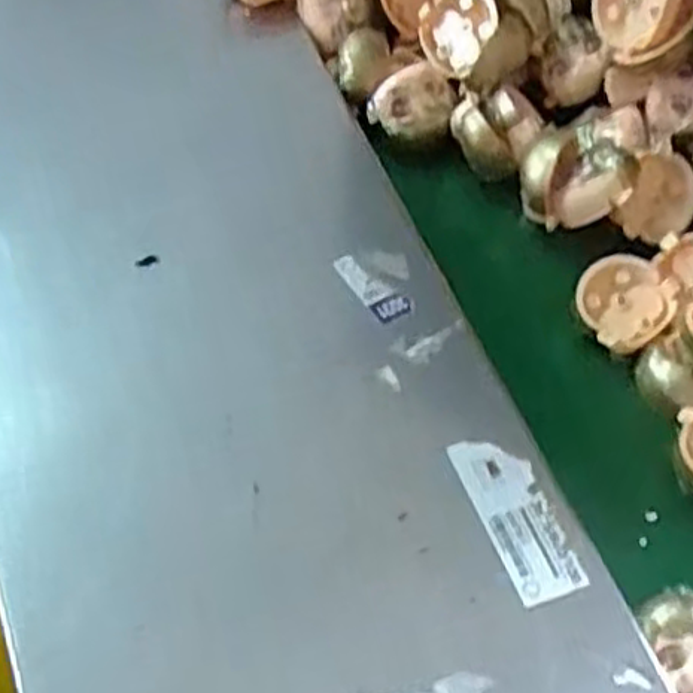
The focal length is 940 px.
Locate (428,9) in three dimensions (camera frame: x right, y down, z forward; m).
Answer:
(0.046, -0.190, 0.558)

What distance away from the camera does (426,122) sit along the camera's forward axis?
1.784ft

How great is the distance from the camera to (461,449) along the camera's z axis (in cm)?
41.8

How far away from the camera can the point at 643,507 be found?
0.44 metres

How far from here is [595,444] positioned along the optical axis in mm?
470

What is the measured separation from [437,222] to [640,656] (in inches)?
10.56

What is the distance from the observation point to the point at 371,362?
1.447ft

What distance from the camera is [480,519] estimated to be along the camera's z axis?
401 mm

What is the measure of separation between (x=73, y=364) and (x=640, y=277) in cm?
29.4

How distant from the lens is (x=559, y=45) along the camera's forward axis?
0.55 metres

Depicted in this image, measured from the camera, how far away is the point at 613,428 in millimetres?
471

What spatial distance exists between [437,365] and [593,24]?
0.739ft

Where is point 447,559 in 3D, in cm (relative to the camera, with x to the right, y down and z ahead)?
(4.3, 9.1, 39.1)

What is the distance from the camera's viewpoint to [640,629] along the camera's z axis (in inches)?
14.92

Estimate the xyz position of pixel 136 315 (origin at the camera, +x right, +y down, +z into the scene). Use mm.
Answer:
(-113, -15, 508)

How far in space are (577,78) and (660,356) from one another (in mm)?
172
